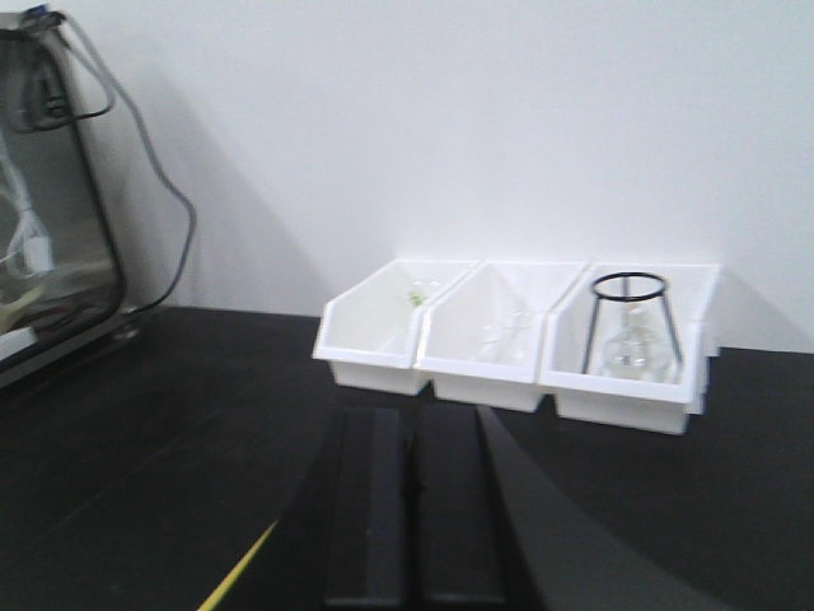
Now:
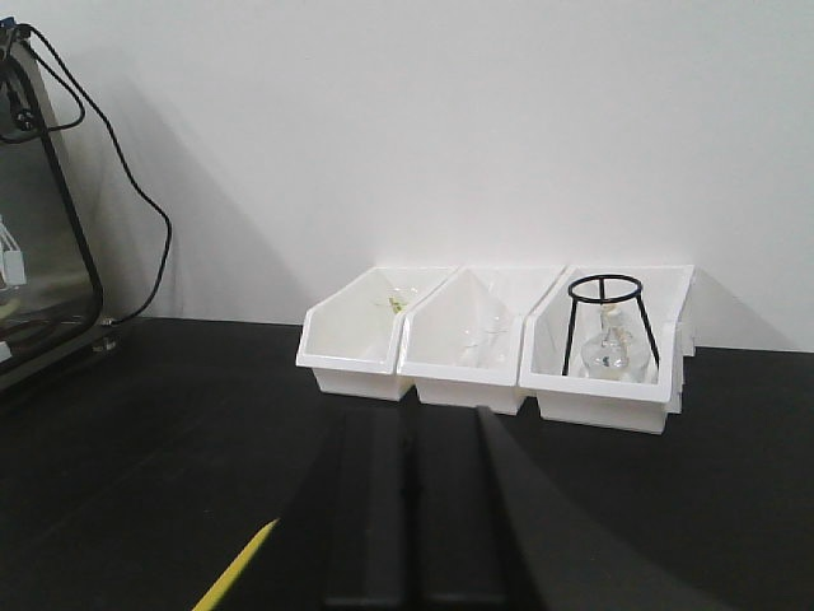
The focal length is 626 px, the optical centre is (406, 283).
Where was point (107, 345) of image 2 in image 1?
[128, 333]
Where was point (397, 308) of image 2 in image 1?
[417, 302]
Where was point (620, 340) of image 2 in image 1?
[642, 339]
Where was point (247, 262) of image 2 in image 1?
[268, 253]
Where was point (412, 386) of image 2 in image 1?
[429, 381]
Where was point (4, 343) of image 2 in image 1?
[28, 328]
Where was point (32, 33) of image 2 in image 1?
[62, 21]
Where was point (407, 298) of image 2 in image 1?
[427, 292]
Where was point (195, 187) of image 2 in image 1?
[218, 177]
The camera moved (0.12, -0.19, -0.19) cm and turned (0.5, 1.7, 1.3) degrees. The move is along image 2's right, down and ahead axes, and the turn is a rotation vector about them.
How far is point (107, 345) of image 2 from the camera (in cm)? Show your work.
Same point in image 1: (128, 333)
Lens distortion: small
With the camera's turn undone = (128, 333) rotated by (-0.5, -1.7, -1.3) degrees = (107, 346)
Disparity in y = 346 - 345 = 1 px, too small to triangulate
Depth ≈ 116.4 cm
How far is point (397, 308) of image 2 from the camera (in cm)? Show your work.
Same point in image 1: (417, 302)
Lens distortion: small
With the camera's turn undone = (417, 302) rotated by (-0.5, -1.7, -1.3) degrees = (399, 307)
Disparity in x = 399 - 397 = 2 px, too small to triangulate
Depth ≈ 95.5 cm
